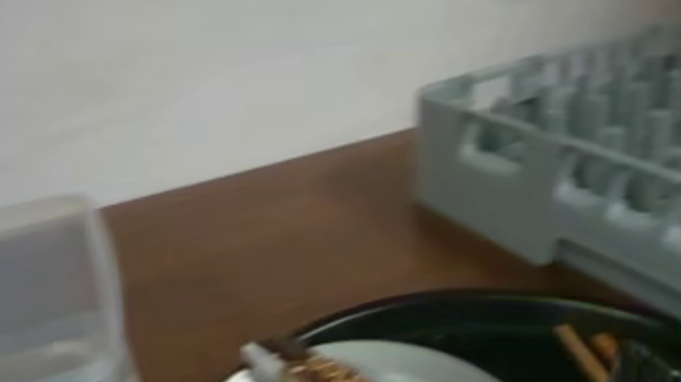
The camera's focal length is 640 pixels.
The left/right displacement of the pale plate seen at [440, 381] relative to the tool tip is 76 mm to the right.
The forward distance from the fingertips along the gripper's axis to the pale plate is 189 mm.
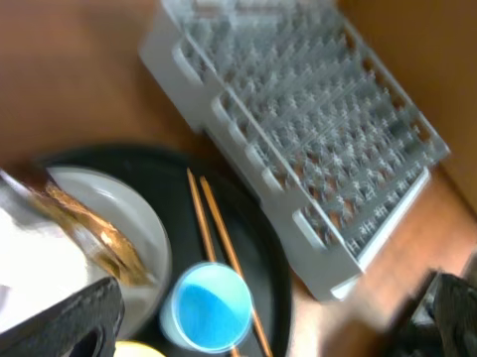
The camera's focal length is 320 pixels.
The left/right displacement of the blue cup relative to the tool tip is 75 mm to the left.
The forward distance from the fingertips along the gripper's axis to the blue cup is 171 mm.
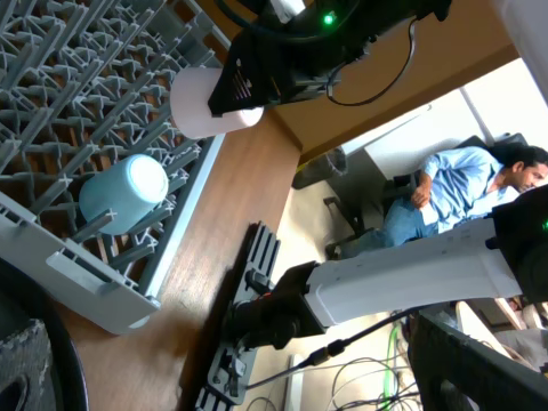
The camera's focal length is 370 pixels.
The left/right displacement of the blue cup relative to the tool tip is 109 mm to the left.
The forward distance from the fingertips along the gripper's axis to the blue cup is 277 mm.
